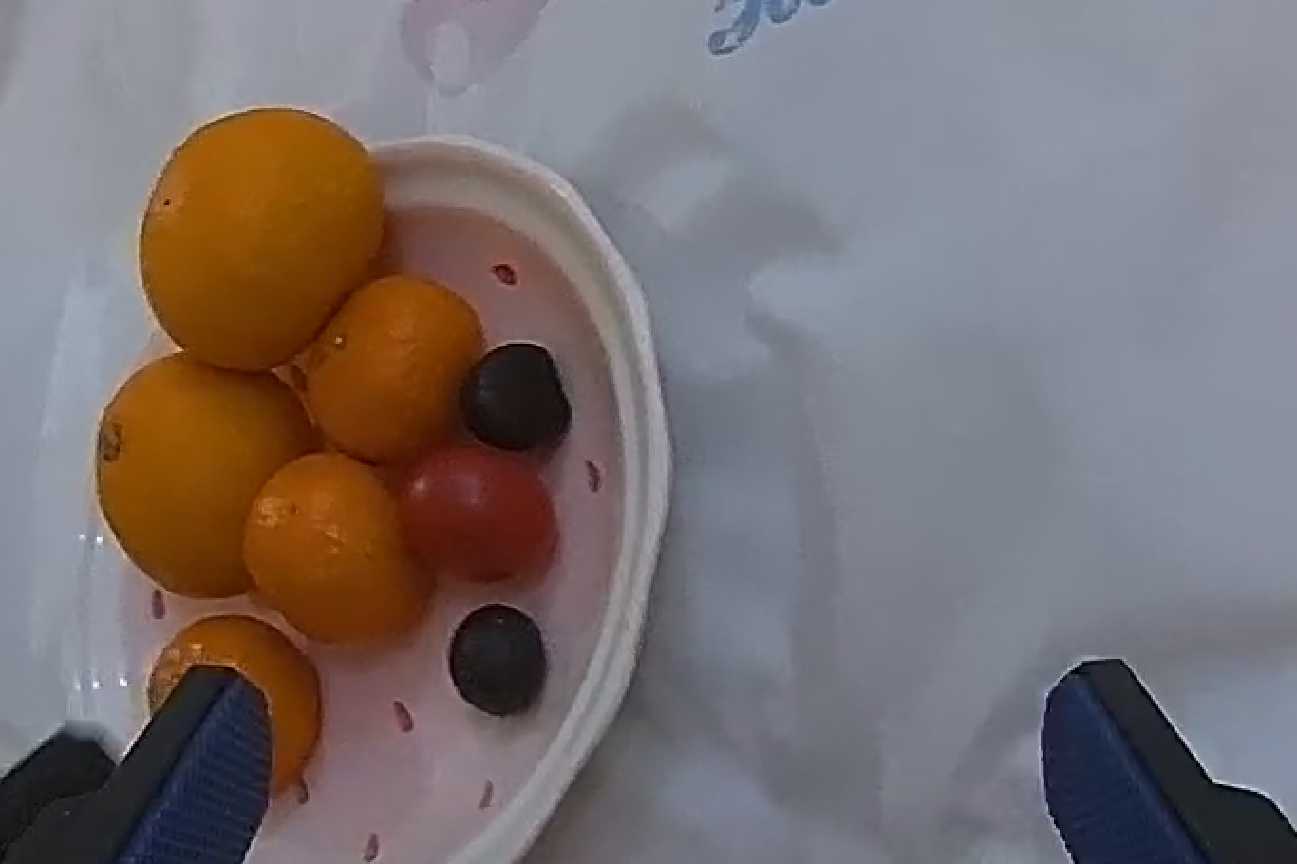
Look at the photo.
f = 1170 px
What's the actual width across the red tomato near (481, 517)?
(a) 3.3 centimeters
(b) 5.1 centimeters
(a)

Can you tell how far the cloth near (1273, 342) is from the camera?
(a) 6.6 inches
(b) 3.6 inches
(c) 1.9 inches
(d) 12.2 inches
(a)

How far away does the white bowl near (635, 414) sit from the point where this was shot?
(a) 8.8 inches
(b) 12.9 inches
(a)

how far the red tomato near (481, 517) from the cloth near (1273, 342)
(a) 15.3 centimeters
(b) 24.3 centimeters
(a)

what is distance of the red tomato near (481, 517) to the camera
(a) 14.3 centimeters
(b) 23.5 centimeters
(b)

